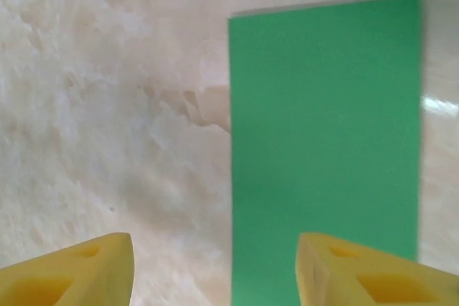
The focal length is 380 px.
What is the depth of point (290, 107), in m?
0.194
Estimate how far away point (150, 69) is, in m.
0.253
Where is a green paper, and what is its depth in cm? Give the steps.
Location: (326, 77)
Edges: (233, 165), (418, 163)
Apparent size = sqrt((418 - 233)^2 + (165 - 163)^2) = 185 px
Actual size ≈ 9.5 cm
Depth = focal length * actual size / apparent size = 380 * 9.5 / 185 = 19.5 cm
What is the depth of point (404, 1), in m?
0.159
